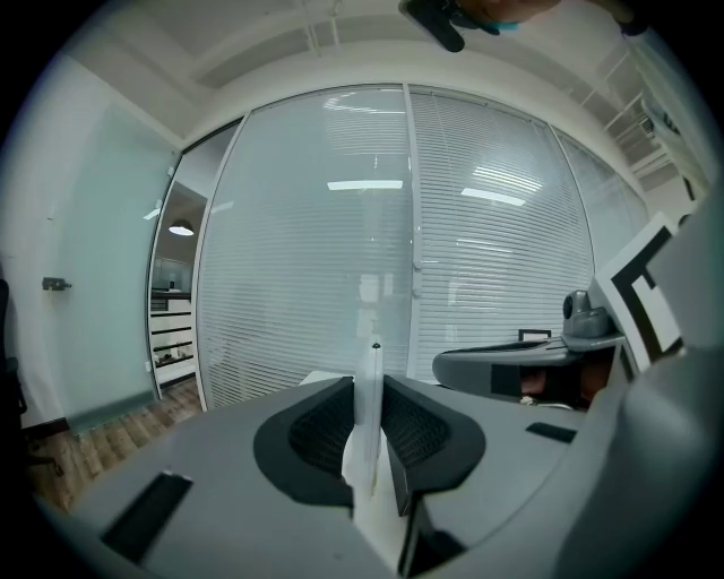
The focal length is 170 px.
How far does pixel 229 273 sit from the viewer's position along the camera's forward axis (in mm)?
677

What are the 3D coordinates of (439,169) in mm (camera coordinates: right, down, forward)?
(322, -522, 607)

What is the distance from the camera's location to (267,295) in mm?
658

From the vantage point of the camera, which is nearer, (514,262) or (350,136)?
(514,262)

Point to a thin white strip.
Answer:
(368,420)

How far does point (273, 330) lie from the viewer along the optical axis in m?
0.654

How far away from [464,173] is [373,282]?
626 mm

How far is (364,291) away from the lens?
0.626 m

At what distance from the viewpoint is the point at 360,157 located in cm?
63.8

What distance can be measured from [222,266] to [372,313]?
74.8 cm

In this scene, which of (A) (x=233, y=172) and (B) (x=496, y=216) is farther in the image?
(A) (x=233, y=172)

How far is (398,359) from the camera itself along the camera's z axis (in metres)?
0.610

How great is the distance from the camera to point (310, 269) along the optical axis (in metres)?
0.645

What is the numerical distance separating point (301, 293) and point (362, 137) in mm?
767

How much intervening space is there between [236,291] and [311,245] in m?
0.413

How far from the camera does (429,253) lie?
605mm

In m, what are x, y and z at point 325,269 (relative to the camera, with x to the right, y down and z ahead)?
(-0.150, -0.079, 0.640)
